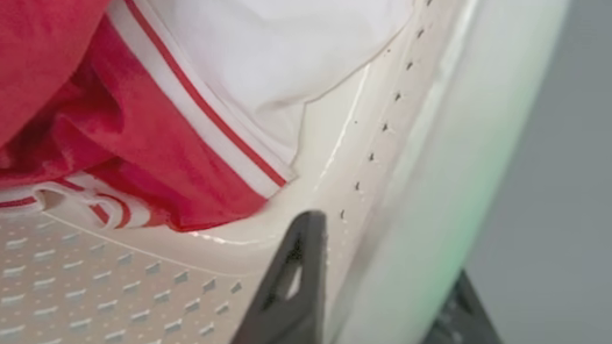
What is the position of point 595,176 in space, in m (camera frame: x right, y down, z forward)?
(0.159, 0.002, 0.306)

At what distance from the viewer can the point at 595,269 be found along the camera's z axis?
0.991 feet

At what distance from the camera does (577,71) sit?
311mm

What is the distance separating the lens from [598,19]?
0.312 meters

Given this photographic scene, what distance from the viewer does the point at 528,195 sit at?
1.016 feet

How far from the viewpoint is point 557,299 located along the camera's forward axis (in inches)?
11.94

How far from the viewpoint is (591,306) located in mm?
301

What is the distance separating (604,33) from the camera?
0.311 meters

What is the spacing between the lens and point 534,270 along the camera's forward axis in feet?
1.004

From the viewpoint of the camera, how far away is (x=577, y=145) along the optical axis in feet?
1.012
